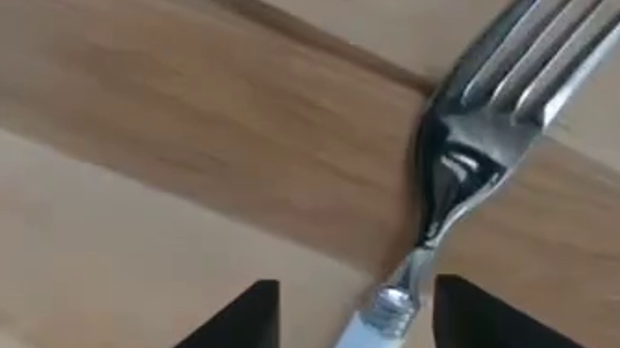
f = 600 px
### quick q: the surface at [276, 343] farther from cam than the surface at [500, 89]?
No.

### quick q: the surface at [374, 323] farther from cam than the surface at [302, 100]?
Yes.

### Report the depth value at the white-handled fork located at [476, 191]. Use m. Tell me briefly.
The white-handled fork located at [476, 191] is at a depth of 0.128m.

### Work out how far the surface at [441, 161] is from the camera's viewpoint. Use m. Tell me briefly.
The camera sees the surface at [441, 161] at a depth of 0.125m.

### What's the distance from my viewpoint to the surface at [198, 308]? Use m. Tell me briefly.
The surface at [198, 308] lies at roughly 0.138m from the camera.

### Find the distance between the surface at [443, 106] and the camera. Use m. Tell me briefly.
The camera sees the surface at [443, 106] at a depth of 0.121m.

